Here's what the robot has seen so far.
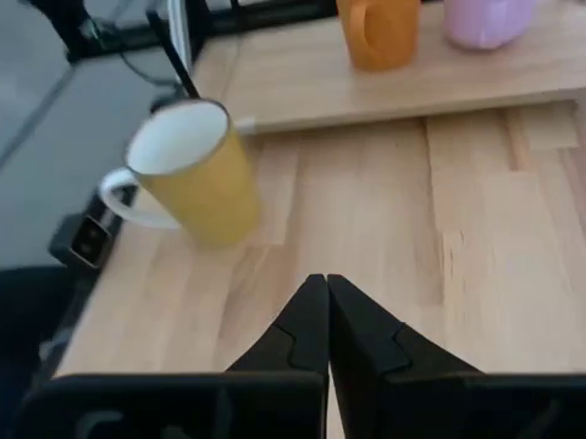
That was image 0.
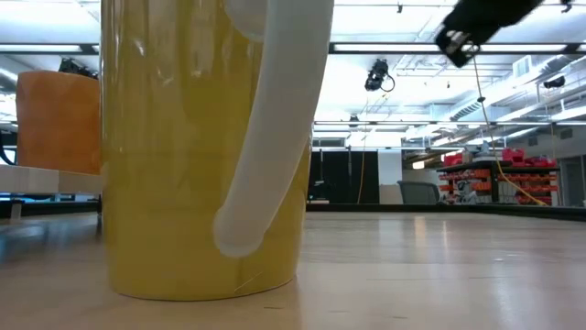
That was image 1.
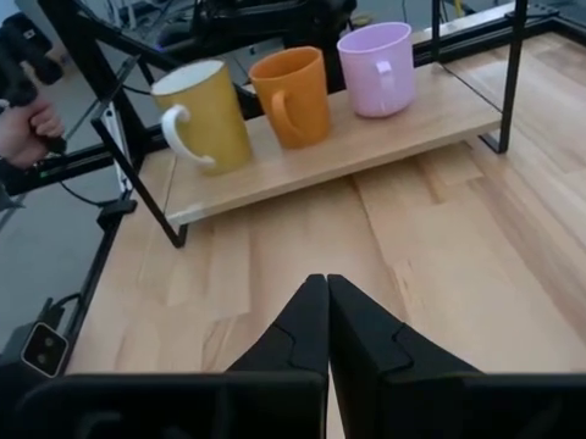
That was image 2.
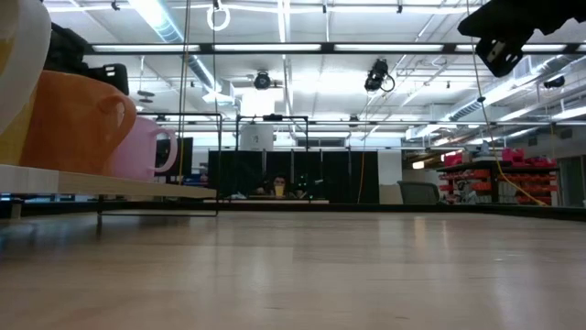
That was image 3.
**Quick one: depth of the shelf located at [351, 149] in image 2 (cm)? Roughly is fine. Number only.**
47

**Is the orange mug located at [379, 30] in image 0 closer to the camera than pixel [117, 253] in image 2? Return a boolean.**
true

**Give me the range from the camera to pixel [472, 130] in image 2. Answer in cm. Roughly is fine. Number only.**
44

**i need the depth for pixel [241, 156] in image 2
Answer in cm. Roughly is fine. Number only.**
50

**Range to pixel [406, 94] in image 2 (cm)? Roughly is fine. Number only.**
48

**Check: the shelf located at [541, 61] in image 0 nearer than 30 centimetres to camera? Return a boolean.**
false

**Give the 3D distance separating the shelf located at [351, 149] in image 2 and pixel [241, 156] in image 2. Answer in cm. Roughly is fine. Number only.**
14

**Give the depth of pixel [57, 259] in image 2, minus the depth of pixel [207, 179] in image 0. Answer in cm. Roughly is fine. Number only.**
167

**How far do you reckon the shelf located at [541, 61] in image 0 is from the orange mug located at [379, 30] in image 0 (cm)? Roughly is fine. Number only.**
16

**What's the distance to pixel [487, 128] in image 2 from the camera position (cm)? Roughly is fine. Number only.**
44

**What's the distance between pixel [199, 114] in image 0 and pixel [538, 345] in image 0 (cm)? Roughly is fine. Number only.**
32

